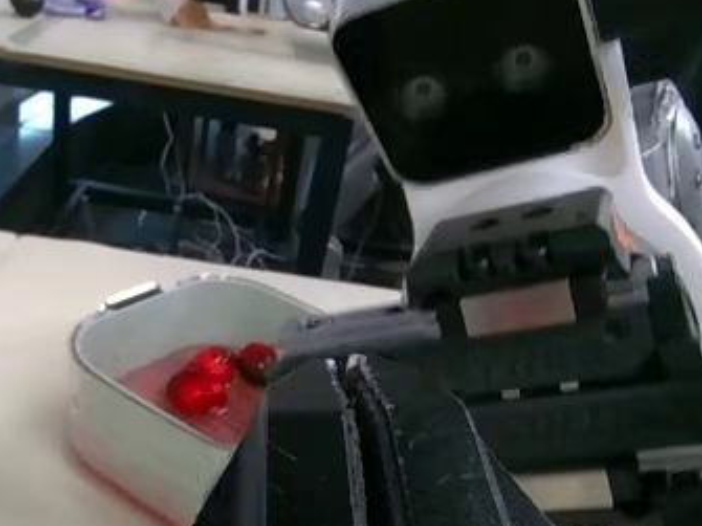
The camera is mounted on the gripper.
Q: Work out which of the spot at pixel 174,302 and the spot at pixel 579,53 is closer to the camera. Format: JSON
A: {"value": "spot at pixel 579,53"}
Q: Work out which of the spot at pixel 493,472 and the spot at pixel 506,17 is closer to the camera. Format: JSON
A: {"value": "spot at pixel 493,472"}
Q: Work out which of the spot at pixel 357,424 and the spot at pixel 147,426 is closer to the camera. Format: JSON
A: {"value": "spot at pixel 357,424"}
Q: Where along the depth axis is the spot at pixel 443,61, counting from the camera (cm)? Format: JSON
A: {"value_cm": 14.4}
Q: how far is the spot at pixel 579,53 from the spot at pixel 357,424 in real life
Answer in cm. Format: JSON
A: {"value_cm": 8.6}
